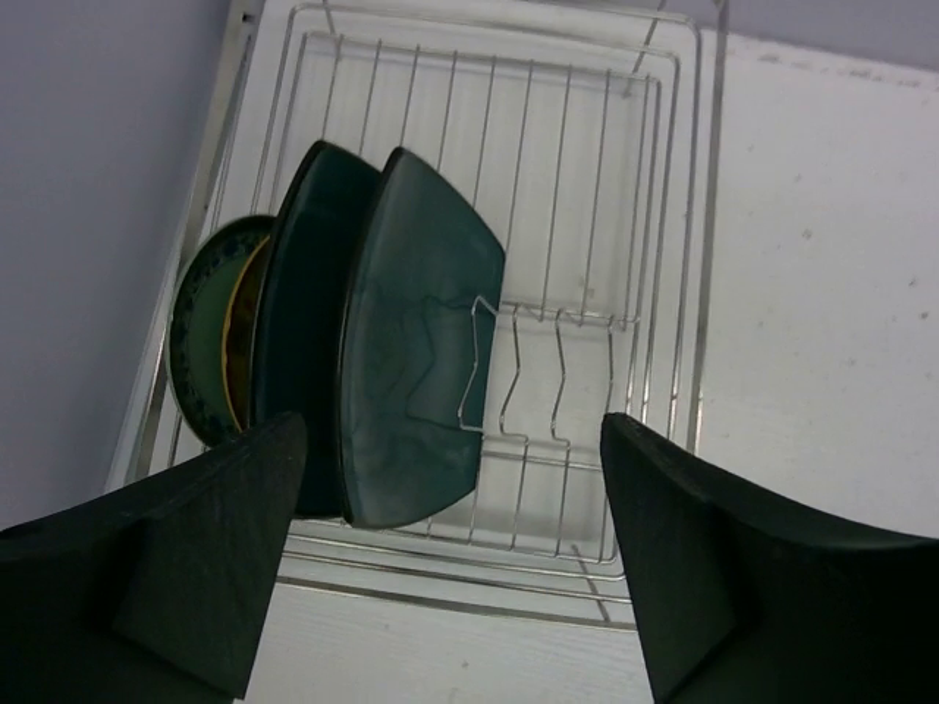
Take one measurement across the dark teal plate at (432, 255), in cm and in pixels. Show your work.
Real size ≈ 18.1 cm
Edges: (395, 525), (439, 174)
Size in pixels = √((439 - 395)² + (525 - 174)²) = 354 px
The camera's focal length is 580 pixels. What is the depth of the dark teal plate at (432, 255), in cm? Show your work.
Distance from the camera = focal length × real size / size in pixels = 580 × 18.1 / 354 = 29.7 cm
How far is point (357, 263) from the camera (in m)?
0.240
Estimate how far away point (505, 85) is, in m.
0.460
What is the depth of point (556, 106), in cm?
45.7
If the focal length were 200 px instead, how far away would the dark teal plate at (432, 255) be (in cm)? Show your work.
Distance from the camera = focal length × real size / size in pixels = 200 × 18.1 / 354 = 10.2 cm
